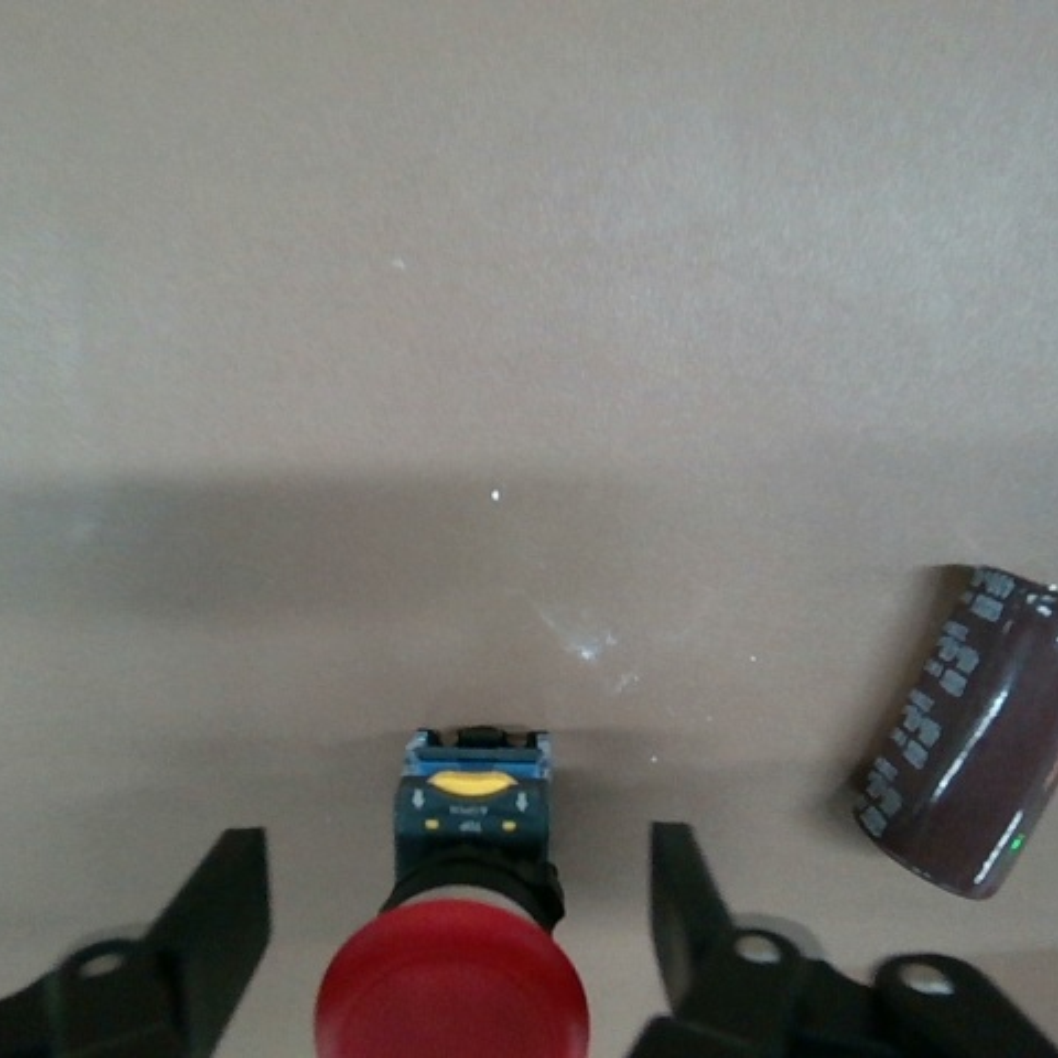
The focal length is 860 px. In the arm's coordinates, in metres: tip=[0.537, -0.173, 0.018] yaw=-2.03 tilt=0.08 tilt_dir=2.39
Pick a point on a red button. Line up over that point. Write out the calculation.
Red button: at (450, 1001)
Spot straight below the gripper: (469, 801)
Error right in the picture ≈ 0.004 m
Error up in the picture ≈ 0.012 m, after correcting for the viewing angle (in raw pixels, the point is below the landing spot)
Picture right, in the arm's axes = (cos(yaw), sin(yaw)) = (cos(-2.03), sin(-2.03)) = (-0.443, -0.896)
Picture up, in the arm's axes = (-sin(yaw), cos(yaw)) = (0.896, -0.443)
Move = error right * picture right + error up * picture up = 0.004 * (-0.443, -0.896) + 0.012 * (0.896, -0.443) = (0.009, -0.009) m
New position = tip + move = (0.537, -0.173) + (0.009, -0.009) = (0.546, -0.182) m
Length of the move = sqrt(0.009^2 + (-0.009)^2) = 0.013 m
Lined up already (within 0.02 m)? 0.013 < 0.02, so yes
